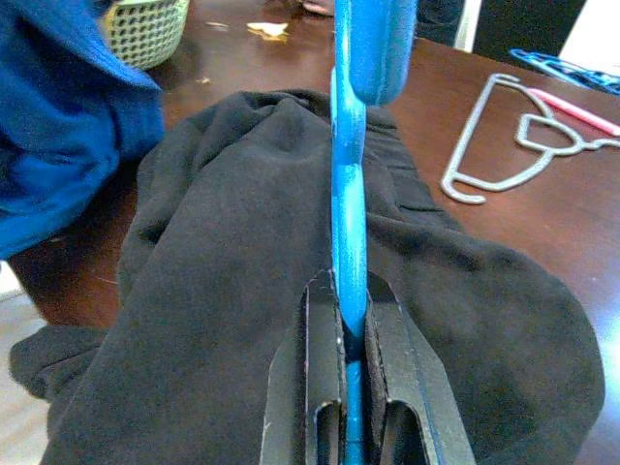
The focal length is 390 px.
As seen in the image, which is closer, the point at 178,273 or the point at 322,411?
the point at 322,411

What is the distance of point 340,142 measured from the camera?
0.095m

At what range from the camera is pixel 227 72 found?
0.475 metres

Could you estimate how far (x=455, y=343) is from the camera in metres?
0.176

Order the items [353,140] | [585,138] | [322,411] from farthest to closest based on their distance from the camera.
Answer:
[585,138], [353,140], [322,411]

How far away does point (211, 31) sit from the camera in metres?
0.607

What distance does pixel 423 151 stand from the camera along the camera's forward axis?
0.370m

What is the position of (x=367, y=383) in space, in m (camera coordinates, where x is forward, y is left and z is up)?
(0.077, -0.012, -0.030)

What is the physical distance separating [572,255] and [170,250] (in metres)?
0.264

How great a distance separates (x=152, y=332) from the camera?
0.157 metres

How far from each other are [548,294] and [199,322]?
0.541 ft

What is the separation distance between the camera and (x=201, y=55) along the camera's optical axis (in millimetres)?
518

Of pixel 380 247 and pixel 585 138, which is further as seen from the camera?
pixel 585 138

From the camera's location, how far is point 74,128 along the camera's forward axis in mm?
240

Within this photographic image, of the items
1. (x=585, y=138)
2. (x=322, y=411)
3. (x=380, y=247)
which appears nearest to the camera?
(x=322, y=411)

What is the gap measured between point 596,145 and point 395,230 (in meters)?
0.314

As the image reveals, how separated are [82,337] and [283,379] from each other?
159mm

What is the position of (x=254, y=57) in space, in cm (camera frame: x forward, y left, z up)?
(52.6, 7.1, 22.8)

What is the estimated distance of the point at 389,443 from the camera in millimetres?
66

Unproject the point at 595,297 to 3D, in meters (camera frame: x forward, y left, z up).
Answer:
(0.245, -0.178, -0.043)

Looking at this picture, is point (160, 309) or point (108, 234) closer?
point (160, 309)

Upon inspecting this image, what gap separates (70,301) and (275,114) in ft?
0.522

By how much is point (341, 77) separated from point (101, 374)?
134mm
